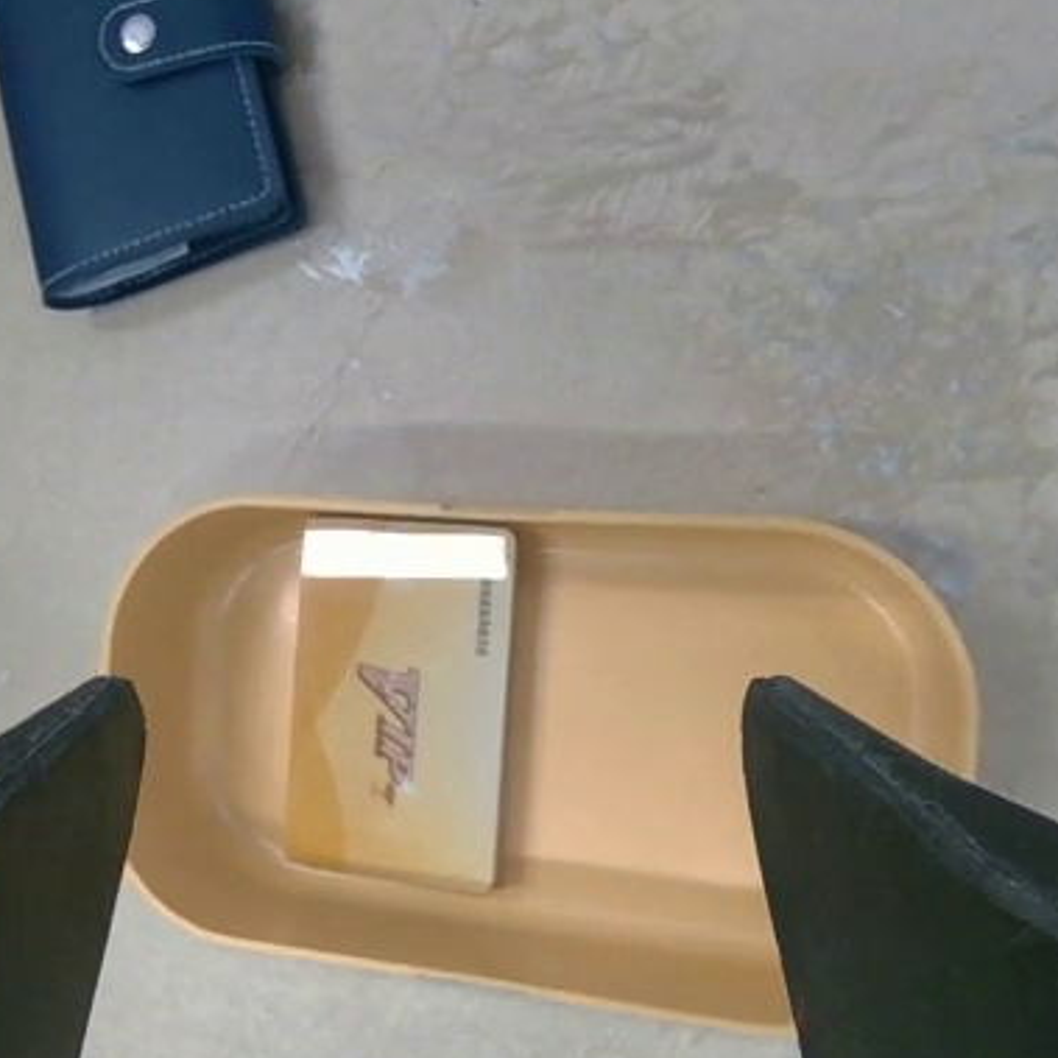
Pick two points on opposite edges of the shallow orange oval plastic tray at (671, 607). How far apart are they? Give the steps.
True span ≈ 10.5 cm
Opposite edges: (530, 989), (549, 514)
Apparent span = √((549 − 530)² + (989 − 514)²) = 475 px
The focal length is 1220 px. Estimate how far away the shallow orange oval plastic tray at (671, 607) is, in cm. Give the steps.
Distance from the camera = focal length × true span ÷ apparent span = 1220 × 10.5 ÷ 475 = 27.0 cm
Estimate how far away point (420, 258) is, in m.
0.303
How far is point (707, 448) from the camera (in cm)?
28.2
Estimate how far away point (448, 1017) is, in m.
0.303
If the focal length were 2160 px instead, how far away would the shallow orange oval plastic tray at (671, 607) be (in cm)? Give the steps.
Distance from the camera = focal length × true span ÷ apparent span = 2160 × 10.5 ÷ 475 = 47.7 cm
